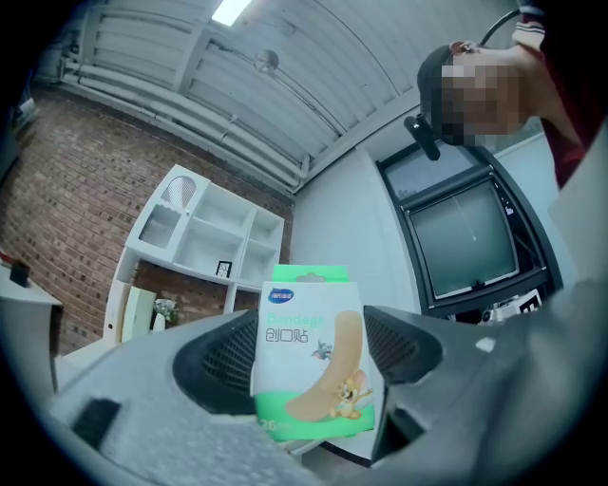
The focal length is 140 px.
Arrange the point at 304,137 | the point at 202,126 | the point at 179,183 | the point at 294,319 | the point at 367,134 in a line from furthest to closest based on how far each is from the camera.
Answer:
1. the point at 304,137
2. the point at 367,134
3. the point at 202,126
4. the point at 179,183
5. the point at 294,319

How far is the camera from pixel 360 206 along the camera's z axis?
110.7 cm

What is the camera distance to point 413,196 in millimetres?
1023

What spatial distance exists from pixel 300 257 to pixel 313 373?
139.2 centimetres

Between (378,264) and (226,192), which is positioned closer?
(378,264)

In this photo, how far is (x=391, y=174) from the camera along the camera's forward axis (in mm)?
1357

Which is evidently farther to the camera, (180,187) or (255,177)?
(255,177)

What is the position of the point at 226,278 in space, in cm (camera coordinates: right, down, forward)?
(-50.7, 22.8, 81.7)

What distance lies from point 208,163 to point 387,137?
6.240 feet

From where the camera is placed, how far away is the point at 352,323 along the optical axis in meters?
0.09

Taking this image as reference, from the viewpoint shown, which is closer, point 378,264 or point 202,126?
point 378,264

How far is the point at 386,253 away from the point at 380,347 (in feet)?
2.88

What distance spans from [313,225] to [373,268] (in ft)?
2.60

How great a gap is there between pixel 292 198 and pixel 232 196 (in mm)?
1059

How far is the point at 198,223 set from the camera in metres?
0.82

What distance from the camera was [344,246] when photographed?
1096mm

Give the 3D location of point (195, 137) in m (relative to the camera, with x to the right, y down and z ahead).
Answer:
(-1.143, -1.075, 1.040)

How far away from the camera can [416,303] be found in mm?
653

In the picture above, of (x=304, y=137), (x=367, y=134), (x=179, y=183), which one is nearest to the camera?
(x=179, y=183)

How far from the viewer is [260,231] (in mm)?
1381

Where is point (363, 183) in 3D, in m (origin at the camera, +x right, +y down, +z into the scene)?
(0.490, -0.516, 1.162)

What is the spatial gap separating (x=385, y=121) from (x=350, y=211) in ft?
3.54

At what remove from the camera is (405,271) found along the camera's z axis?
0.69 m
